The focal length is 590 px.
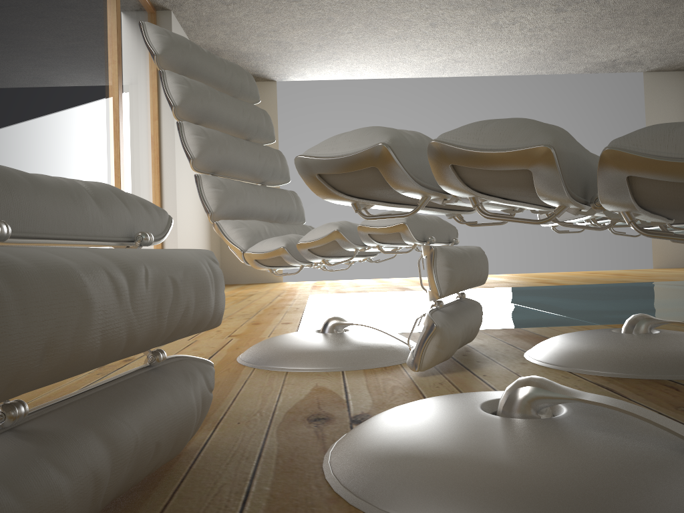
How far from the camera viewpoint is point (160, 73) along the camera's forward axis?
164cm

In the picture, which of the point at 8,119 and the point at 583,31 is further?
the point at 583,31

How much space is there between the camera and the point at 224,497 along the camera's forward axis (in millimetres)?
703

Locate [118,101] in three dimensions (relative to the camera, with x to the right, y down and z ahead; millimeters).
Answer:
(-1523, -933, 4036)

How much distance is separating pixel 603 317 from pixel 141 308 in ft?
7.18

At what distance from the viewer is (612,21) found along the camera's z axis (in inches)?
224

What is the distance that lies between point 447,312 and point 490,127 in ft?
3.21

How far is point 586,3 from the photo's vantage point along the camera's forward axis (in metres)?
5.25

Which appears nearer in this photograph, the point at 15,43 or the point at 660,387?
the point at 660,387

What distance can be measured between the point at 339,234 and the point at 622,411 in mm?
815

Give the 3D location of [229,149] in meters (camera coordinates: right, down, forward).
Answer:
(-0.33, -0.26, 1.71)

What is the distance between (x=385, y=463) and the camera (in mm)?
704

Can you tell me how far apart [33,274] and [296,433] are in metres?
0.59

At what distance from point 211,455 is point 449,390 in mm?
543

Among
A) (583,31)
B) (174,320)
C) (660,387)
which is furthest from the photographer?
(583,31)

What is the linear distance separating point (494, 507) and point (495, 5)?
5.32 metres

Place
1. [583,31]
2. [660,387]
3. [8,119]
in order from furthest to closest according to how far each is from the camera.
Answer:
[583,31] > [8,119] > [660,387]

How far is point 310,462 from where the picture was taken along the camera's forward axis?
2.67ft

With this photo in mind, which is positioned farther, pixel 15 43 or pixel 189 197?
pixel 189 197

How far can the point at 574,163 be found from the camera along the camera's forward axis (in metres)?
0.59

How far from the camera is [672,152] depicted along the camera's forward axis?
1.55ft

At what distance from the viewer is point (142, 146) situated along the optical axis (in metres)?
4.62

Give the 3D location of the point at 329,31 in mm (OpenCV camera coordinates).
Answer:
(-118, -1991, 5676)
